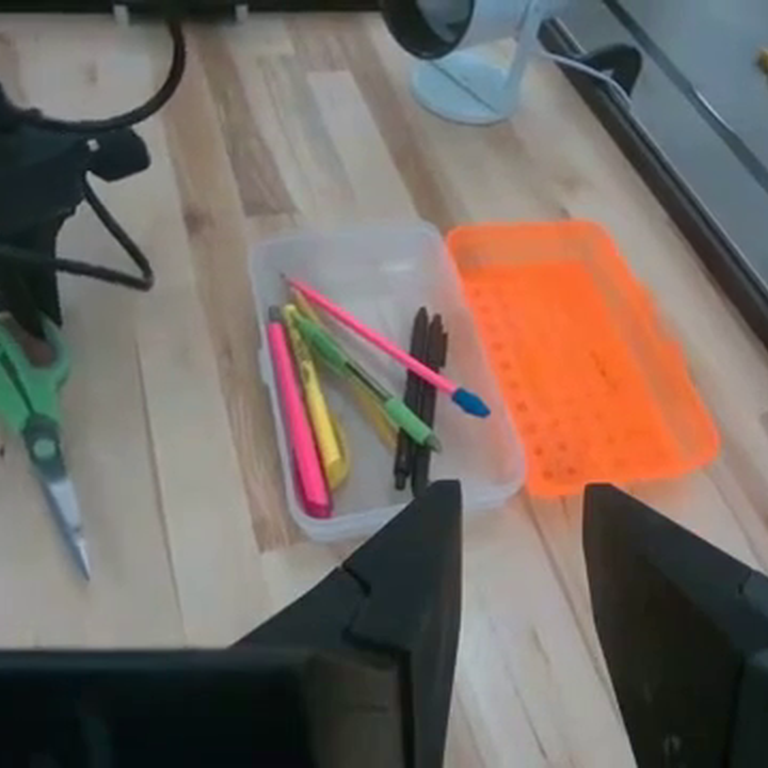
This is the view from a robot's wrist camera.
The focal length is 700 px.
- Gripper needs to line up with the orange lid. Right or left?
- right
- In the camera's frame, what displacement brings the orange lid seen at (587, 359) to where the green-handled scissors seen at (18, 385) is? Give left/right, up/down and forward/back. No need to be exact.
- 14 inches to the left, 1 inch down, 4 inches back
